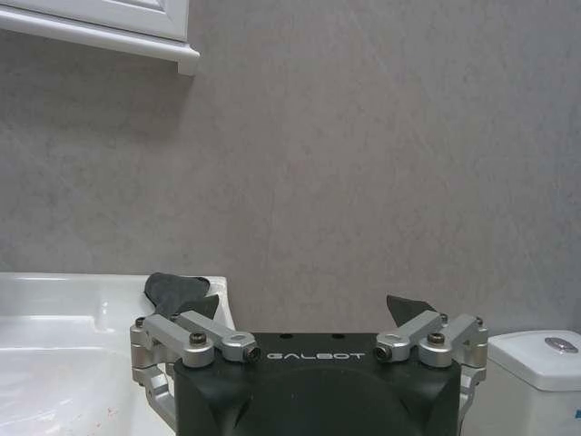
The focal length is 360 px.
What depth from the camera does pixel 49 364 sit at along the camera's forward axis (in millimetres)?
512

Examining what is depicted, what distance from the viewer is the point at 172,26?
1.620ft

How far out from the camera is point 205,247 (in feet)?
2.241

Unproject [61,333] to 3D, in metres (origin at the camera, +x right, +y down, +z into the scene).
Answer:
(-0.361, 0.184, 0.563)

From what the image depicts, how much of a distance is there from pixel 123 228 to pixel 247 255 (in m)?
0.235

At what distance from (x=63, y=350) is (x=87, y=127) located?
0.356 m

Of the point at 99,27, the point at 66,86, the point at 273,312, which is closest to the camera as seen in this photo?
the point at 99,27

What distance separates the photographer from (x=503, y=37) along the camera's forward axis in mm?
763

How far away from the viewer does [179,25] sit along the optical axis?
496mm

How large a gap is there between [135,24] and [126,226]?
13.02 inches

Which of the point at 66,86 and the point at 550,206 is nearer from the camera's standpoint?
the point at 66,86

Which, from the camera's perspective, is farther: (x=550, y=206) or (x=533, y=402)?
(x=550, y=206)

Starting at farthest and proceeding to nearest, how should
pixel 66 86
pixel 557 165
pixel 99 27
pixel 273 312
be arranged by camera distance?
pixel 557 165 > pixel 273 312 > pixel 66 86 > pixel 99 27

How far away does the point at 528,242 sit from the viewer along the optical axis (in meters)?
0.899

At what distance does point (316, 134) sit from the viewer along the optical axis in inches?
27.40

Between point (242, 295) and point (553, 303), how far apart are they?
2.846 ft

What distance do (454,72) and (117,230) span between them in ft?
2.458

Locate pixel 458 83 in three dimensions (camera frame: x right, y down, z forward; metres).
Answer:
(0.372, -0.294, 0.756)

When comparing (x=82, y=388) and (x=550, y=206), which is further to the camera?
(x=550, y=206)

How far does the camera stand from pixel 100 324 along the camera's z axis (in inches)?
23.41

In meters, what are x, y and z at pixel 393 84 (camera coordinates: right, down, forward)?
(0.219, -0.274, 0.717)

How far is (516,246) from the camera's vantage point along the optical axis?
2.922 ft

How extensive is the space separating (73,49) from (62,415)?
1.783ft
